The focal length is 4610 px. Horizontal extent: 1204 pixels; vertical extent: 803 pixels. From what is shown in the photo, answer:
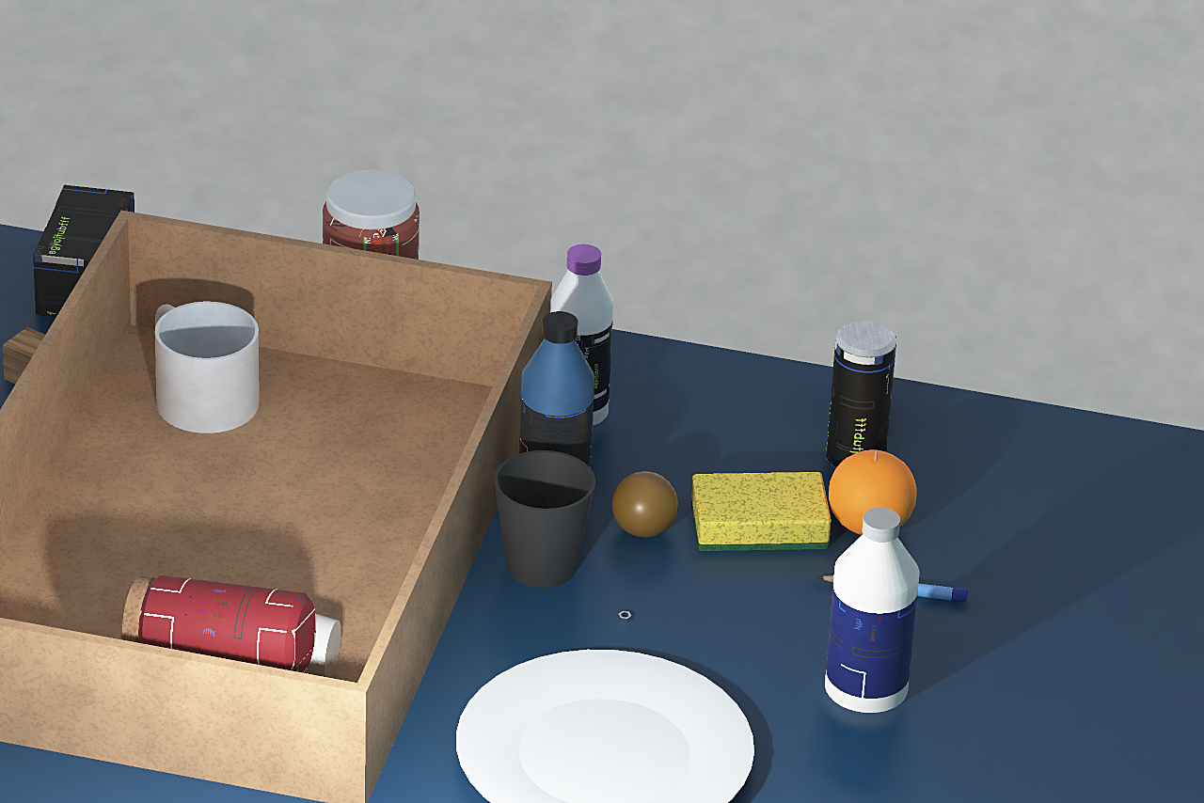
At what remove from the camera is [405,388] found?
4146 mm

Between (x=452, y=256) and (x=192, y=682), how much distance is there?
6.084ft

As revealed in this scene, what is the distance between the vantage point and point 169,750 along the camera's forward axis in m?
3.691

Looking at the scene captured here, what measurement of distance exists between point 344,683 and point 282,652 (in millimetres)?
83

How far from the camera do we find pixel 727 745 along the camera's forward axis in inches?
147.27

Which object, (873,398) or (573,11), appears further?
(573,11)

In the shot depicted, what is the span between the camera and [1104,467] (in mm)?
4093

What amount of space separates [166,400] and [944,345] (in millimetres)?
1484

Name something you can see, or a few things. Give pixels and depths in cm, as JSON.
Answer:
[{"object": "jar", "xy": [221, 621], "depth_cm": 368.6}, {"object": "plate", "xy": [604, 732], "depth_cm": 376.0}]

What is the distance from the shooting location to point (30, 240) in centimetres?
432.4

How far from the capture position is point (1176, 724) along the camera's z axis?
3.803 m

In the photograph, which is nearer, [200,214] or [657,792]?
[657,792]

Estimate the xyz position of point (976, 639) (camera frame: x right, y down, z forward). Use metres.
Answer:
(0.316, 0.201, 3.885)

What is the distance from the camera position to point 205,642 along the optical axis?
145.27 inches

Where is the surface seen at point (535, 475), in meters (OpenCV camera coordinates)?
(-0.057, 0.063, 3.934)

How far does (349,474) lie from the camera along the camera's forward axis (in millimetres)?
4038

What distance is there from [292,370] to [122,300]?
167 millimetres

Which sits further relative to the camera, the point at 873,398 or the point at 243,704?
the point at 873,398
